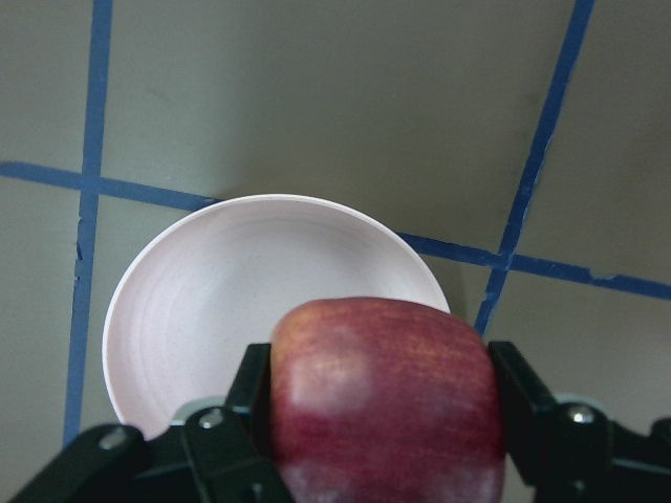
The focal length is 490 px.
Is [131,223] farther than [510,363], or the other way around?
[131,223]

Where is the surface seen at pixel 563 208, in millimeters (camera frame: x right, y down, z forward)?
(126, -24, 282)

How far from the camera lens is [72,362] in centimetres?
30.0

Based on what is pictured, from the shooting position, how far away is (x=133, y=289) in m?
0.264

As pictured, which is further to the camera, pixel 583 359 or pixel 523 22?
pixel 583 359

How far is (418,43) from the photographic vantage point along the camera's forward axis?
0.255 m

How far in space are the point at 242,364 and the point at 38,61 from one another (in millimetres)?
216

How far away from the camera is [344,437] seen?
0.419ft

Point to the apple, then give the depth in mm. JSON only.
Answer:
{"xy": [382, 397], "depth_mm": 130}

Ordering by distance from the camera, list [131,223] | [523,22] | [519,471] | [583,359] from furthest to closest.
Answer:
[583,359] > [131,223] > [523,22] > [519,471]

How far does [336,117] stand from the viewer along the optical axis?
26.4 centimetres

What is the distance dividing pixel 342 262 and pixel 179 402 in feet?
0.435

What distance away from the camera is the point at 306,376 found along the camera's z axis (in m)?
0.134

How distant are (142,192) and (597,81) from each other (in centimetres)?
25.5

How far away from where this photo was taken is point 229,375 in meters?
0.298

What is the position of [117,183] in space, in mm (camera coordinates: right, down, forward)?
(-125, -36, 271)

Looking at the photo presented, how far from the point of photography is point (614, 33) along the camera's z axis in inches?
10.06
